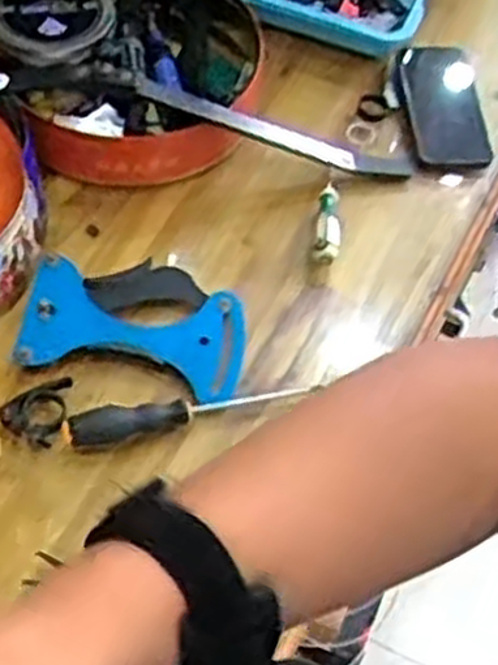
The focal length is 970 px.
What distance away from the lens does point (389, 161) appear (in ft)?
3.40

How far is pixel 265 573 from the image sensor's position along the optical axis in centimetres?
30.0

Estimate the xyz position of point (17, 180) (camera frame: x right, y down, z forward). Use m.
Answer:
(-0.211, -0.138, 0.877)

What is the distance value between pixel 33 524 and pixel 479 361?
0.49 metres

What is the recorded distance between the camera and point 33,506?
76.5 centimetres

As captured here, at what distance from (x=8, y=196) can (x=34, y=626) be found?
2.158 ft

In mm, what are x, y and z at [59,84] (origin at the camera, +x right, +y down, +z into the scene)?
(-184, -240, 939)

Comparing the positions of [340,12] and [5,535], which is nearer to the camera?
[5,535]

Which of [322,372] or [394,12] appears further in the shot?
[394,12]

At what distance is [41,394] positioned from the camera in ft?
2.69

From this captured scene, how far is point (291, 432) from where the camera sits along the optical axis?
0.34 metres

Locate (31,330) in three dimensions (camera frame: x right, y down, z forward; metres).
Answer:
(-0.187, -0.002, 0.824)

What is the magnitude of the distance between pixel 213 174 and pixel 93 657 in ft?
2.52

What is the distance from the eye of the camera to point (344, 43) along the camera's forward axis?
1149 mm

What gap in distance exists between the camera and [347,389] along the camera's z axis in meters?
0.35

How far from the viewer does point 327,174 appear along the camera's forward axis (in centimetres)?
100.0

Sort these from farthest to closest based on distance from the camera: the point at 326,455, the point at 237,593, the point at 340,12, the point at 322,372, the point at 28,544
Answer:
the point at 340,12, the point at 322,372, the point at 28,544, the point at 326,455, the point at 237,593

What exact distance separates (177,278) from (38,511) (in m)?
0.25

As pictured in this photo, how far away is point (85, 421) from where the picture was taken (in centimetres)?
78.0

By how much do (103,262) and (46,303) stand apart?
12.3 cm

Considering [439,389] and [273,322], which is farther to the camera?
[273,322]

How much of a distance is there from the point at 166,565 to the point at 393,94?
90.0cm

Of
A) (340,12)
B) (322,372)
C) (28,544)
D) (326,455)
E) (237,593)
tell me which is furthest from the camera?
(340,12)
